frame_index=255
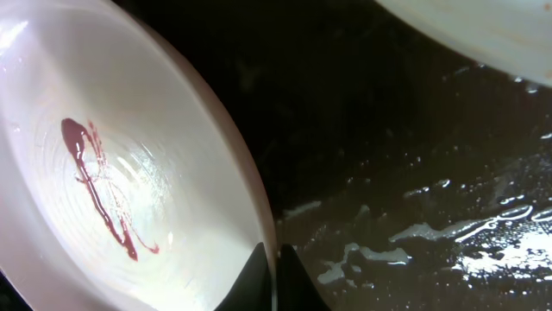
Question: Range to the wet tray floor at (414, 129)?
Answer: 7.8 cm

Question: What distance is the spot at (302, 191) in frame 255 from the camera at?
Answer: 10.1 cm

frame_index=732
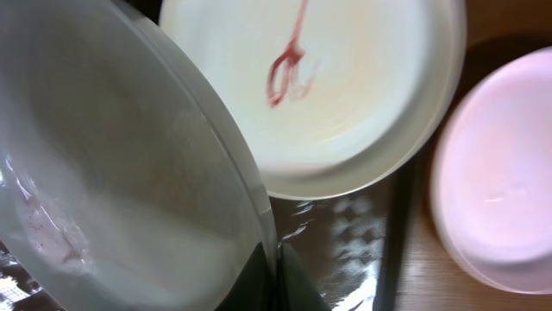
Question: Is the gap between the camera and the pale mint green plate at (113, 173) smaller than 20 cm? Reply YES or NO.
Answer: YES

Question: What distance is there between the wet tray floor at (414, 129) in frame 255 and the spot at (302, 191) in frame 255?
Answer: 4.2 cm

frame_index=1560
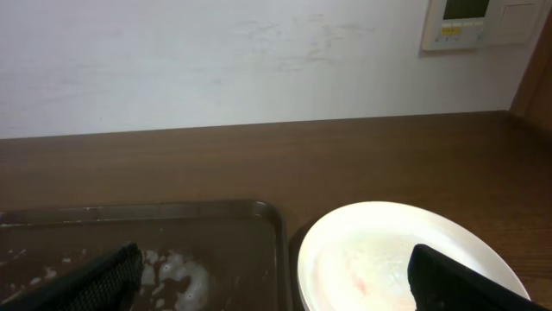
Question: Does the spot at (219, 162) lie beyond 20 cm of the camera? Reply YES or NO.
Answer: YES

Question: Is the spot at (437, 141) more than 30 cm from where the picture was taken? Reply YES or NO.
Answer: YES

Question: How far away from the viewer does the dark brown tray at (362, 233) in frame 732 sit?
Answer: 22.1 cm

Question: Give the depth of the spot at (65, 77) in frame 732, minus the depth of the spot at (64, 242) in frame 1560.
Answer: -24.1 cm

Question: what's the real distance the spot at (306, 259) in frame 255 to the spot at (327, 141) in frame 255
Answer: 5.3 cm

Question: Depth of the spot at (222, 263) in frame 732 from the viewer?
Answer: 11.3 cm

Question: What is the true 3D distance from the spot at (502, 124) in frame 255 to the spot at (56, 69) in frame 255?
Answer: 15.4 cm

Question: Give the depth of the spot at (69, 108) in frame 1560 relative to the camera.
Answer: 60.8 cm

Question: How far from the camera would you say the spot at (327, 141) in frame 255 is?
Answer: 9.0 cm

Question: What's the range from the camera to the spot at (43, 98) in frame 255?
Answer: 12.2 cm

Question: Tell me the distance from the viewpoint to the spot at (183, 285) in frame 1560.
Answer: 28.1 cm

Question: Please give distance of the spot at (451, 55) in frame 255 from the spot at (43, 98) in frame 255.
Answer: 15.4 cm

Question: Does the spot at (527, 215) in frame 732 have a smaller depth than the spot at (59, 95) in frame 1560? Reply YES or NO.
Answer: YES

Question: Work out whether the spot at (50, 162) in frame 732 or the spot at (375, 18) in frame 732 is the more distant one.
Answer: The spot at (375, 18) in frame 732

